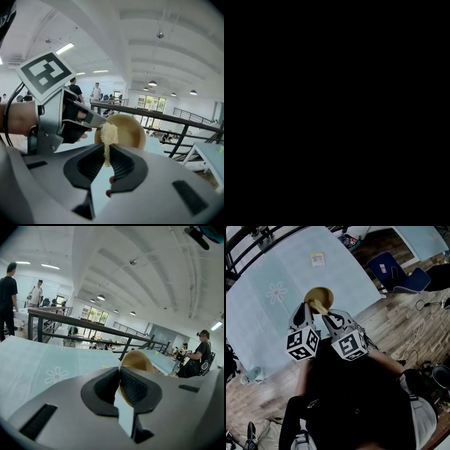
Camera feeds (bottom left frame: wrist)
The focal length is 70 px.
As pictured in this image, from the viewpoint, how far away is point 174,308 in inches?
121.69

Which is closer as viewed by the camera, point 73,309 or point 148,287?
point 148,287

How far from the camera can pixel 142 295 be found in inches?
153.34

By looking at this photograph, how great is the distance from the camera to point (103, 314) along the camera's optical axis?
265.33 inches

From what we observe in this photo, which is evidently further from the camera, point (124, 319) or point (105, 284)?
point (124, 319)

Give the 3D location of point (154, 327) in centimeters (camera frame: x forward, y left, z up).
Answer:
(523.7, -380.8, 96.8)

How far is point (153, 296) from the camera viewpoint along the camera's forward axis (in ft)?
11.01

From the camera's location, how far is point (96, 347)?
534.3cm

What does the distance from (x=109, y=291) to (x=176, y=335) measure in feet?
21.38

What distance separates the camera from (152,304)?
4.36m

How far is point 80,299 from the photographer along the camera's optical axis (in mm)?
5458

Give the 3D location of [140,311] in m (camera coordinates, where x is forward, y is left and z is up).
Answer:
(5.653, -2.694, 2.533)

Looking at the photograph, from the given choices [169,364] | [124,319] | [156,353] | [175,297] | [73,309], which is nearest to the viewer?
[169,364]

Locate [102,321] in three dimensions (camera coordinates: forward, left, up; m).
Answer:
(6.983, 1.024, 1.758)

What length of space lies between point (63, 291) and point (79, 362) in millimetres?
5321

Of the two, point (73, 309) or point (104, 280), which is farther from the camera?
point (73, 309)

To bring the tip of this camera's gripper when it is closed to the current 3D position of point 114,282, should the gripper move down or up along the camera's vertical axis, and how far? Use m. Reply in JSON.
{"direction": "up", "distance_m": 3.551}

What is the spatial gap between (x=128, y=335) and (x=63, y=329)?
2.68 meters

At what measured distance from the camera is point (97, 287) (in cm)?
445.3

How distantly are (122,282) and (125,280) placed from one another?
0.941 feet

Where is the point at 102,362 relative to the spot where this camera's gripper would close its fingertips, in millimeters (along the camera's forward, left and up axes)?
(501, 111, -180)

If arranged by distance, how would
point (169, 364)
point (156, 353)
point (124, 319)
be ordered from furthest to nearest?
point (124, 319)
point (156, 353)
point (169, 364)

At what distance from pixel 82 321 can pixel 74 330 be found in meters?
6.55

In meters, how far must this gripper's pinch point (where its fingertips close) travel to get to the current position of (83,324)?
0.77

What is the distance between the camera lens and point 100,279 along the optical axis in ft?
11.07

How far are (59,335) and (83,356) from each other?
1.408 feet

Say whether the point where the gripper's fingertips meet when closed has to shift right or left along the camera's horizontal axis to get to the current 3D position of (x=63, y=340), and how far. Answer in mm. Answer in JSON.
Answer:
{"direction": "left", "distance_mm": 3129}
